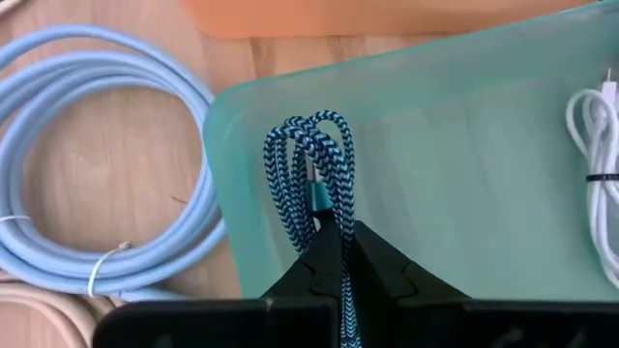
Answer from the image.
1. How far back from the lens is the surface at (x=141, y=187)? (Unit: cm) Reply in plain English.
About 17.7 centimetres.
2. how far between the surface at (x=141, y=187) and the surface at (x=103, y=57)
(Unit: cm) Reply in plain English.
Roughly 7.4 centimetres in a straight line.
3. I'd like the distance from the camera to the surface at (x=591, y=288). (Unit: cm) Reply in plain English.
That's 17.1 centimetres.
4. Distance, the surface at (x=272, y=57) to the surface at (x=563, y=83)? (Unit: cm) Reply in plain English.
They're about 18.1 centimetres apart.
